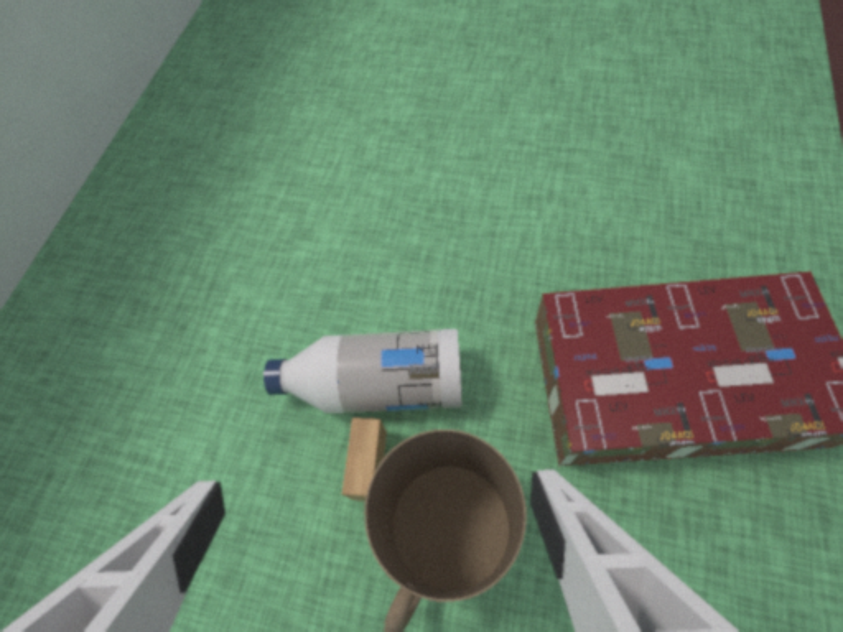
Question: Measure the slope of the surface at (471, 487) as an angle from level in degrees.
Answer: 0

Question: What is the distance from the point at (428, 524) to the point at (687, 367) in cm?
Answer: 22.4

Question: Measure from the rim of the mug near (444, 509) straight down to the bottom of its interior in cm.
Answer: 11.7

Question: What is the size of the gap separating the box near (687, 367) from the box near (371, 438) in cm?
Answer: 13.5

